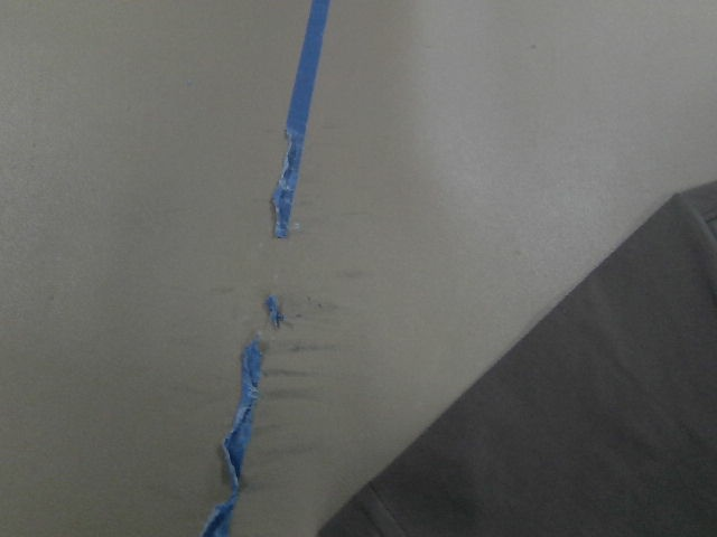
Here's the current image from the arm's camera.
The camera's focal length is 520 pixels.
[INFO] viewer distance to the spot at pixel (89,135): 0.24 metres
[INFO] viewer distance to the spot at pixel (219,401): 0.19 metres
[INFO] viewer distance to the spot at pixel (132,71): 0.26 metres
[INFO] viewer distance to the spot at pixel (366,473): 0.18 metres
